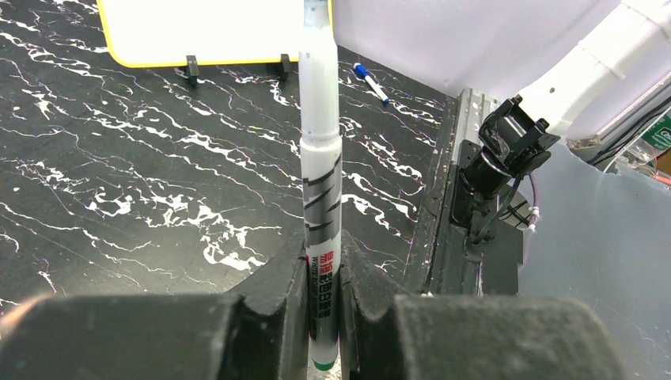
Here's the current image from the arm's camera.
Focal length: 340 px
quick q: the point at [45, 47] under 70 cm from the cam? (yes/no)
Yes.

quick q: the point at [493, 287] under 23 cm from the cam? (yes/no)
No.

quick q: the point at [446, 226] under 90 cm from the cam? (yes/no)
Yes.

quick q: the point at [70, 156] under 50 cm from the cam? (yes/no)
Yes.

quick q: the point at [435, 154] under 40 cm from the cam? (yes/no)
No.

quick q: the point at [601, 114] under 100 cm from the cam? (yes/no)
Yes.

